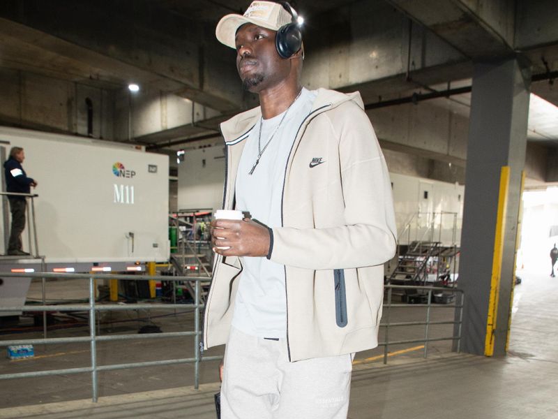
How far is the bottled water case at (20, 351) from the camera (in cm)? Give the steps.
Edge pixels: (7, 353), (34, 351)
True size ≈ 37.7 cm
Apparent size = √((34 - 7)² + (353 - 351)²) = 27 px
Focal length ≈ 420 px
Distance = focal length · true size / apparent size = 420 · 37.7 / 27 = 586.4 cm
